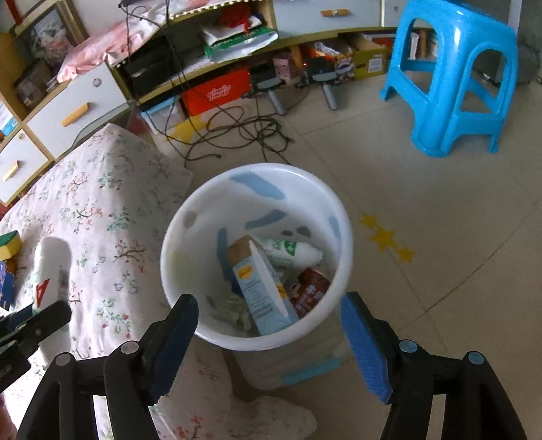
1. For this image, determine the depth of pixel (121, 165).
29.4 cm.
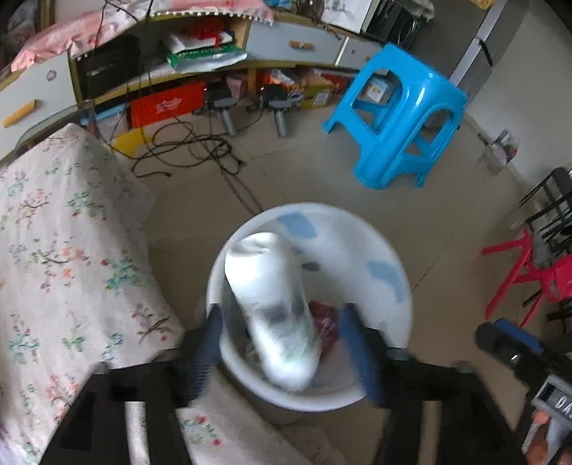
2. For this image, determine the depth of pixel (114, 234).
16.9 cm.
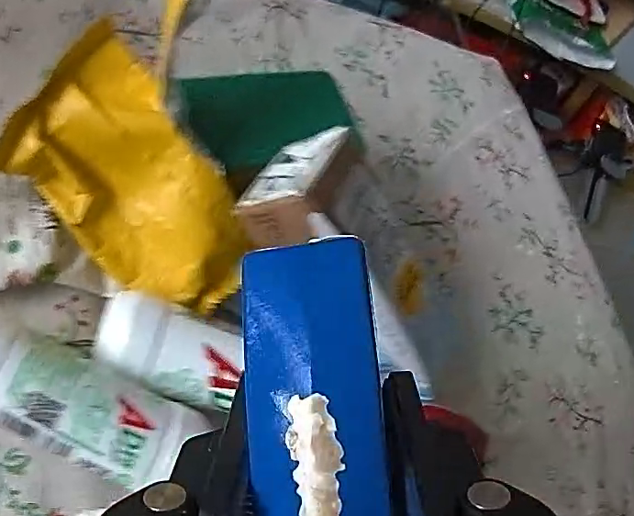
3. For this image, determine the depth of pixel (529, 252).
38.2 cm.
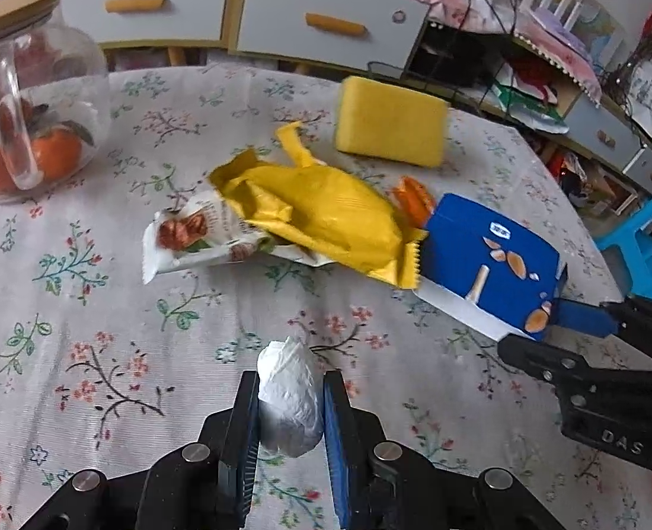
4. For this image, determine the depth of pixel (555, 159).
102.9 cm.
